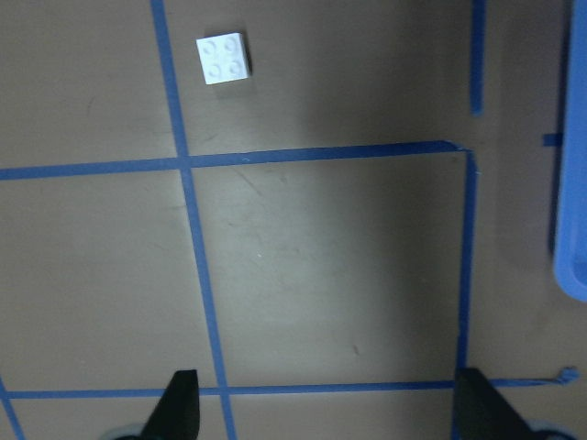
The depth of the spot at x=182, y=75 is 33.9 cm.
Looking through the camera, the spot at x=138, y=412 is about 45.8 cm away.
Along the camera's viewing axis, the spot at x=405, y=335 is 41.2 cm out.
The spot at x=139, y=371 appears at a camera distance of 43.9 cm.
